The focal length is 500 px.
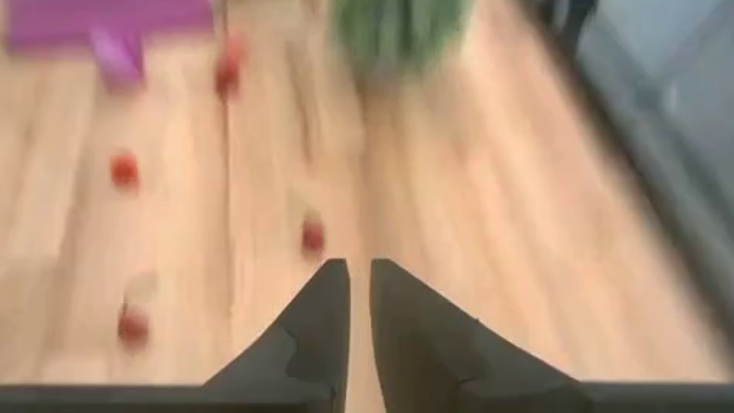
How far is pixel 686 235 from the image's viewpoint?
1.541ft

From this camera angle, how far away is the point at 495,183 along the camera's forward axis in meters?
0.491

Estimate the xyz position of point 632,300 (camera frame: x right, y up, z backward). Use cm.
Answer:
(21.9, -7.8, -44.0)

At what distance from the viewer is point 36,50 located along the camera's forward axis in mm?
508

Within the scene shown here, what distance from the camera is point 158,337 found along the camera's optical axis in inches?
14.36

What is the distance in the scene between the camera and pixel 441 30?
46.1 cm

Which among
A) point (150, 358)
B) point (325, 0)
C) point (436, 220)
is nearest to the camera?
point (150, 358)

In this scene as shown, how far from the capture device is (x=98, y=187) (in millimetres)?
427

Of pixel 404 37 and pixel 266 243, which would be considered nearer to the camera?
pixel 266 243

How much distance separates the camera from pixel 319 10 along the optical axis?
60.8cm

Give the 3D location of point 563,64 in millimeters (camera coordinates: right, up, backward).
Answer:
(228, 167, -603)

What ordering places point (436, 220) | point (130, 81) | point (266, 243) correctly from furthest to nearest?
point (130, 81) → point (436, 220) → point (266, 243)

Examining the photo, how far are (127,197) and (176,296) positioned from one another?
110 mm

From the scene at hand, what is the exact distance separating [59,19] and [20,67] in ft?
0.250

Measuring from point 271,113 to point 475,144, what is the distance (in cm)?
21.0

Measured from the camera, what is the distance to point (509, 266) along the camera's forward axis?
17.42 inches

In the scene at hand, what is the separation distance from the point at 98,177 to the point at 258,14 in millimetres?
284

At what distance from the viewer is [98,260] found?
390 mm

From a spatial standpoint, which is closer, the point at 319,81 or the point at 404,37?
the point at 404,37

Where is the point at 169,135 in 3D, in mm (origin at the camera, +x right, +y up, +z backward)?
(-194, 70, -471)

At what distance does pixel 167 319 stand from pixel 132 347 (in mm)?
31

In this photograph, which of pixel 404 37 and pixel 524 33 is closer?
pixel 404 37

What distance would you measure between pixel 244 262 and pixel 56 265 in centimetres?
15.2
